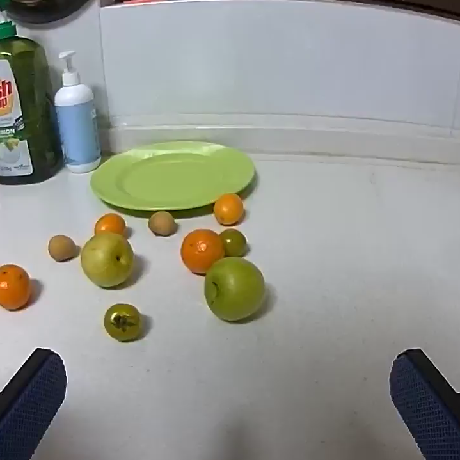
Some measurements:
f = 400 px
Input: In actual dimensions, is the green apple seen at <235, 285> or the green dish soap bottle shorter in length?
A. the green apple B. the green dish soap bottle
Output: A
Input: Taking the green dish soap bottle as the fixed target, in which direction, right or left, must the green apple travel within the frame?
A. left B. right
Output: A
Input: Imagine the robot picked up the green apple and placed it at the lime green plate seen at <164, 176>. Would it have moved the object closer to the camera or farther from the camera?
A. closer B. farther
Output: B
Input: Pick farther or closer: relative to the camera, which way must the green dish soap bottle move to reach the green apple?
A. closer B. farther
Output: A
